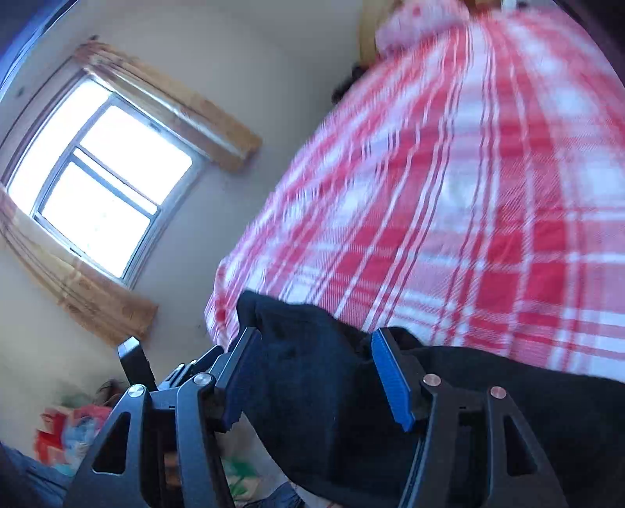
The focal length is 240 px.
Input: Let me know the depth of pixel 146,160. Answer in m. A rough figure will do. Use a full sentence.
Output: The camera sees pixel 146,160 at a depth of 1.2m.
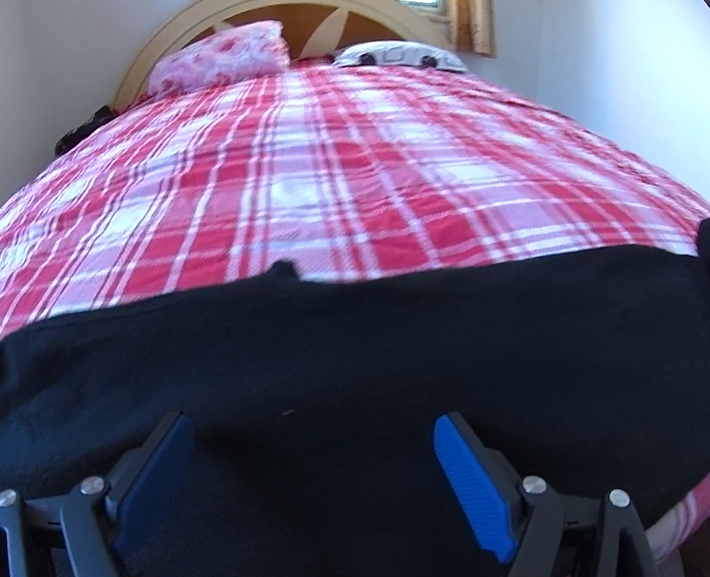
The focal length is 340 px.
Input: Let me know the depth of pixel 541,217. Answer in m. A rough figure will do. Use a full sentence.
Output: The camera sees pixel 541,217 at a depth of 0.2m.
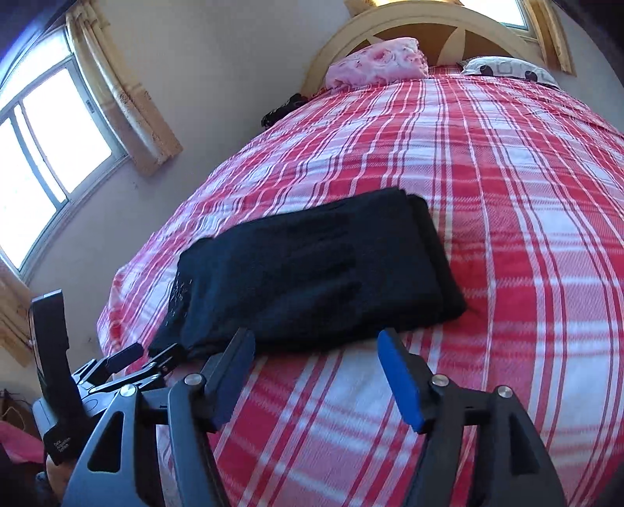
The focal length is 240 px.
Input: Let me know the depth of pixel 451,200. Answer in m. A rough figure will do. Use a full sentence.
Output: The camera sees pixel 451,200 at a depth of 0.2m.
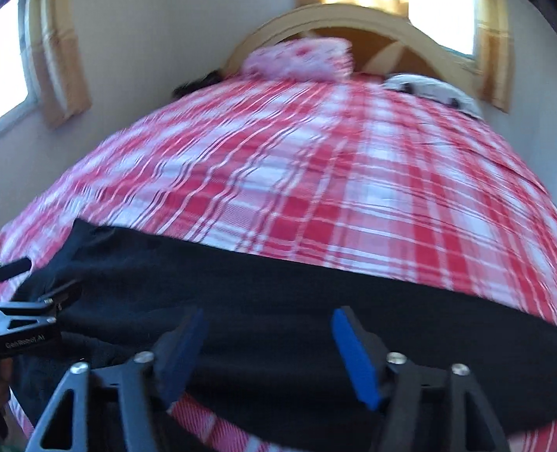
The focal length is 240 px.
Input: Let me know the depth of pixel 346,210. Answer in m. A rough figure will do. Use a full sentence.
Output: The camera sees pixel 346,210 at a depth of 0.3m.
